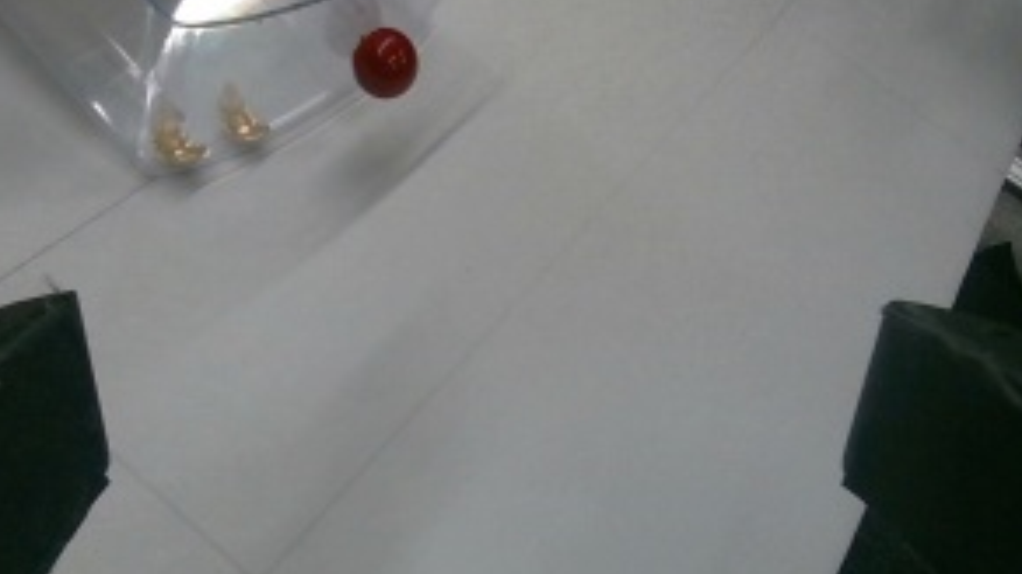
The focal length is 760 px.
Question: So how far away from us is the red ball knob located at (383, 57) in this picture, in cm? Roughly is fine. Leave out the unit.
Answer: 19

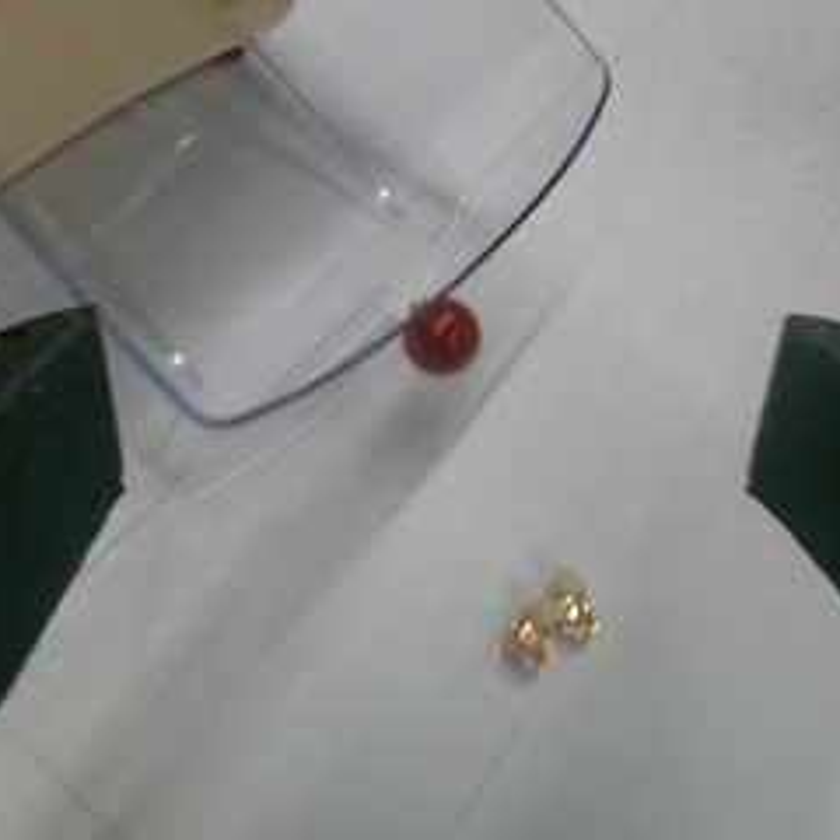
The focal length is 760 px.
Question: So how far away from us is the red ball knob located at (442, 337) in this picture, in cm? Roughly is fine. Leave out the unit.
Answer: 16

